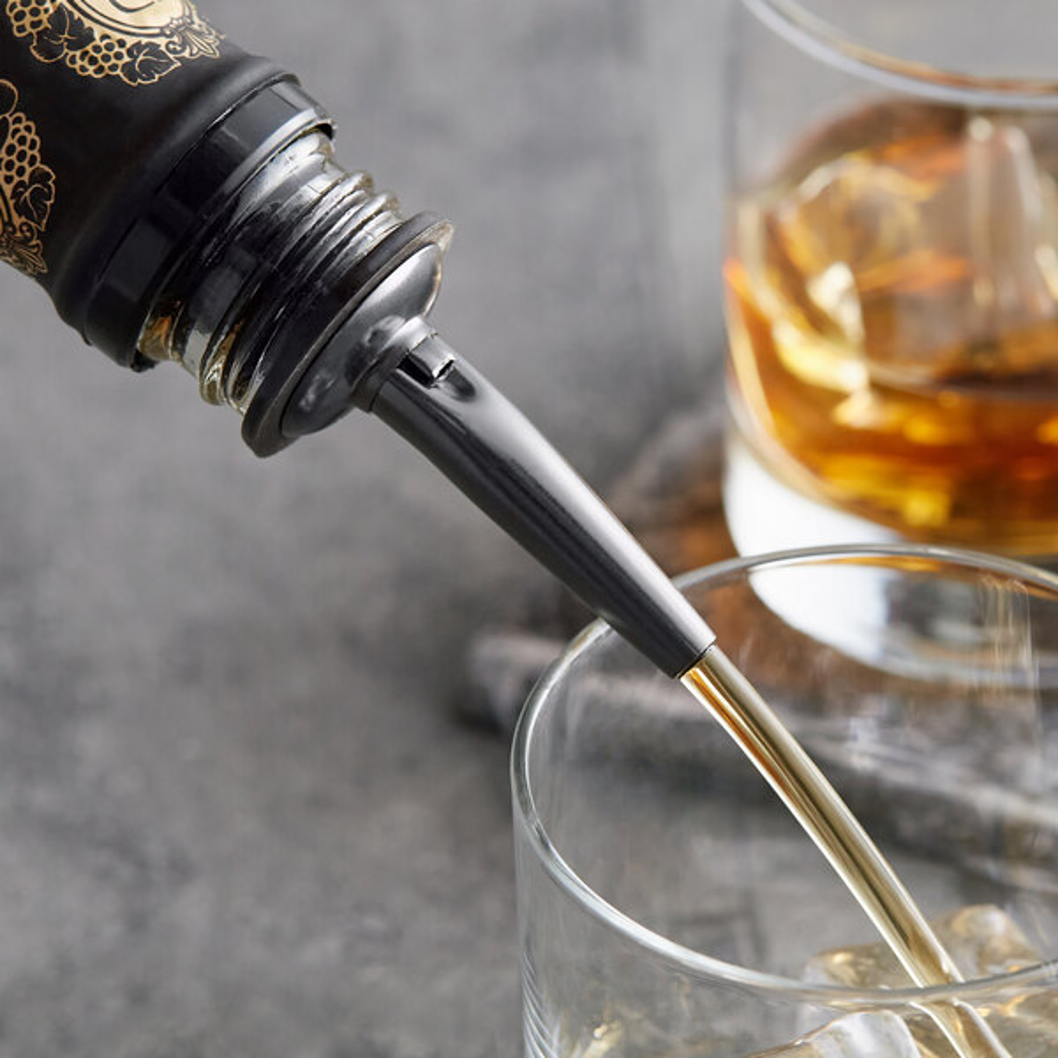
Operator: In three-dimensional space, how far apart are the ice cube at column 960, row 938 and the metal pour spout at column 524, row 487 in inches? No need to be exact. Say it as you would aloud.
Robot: three inches
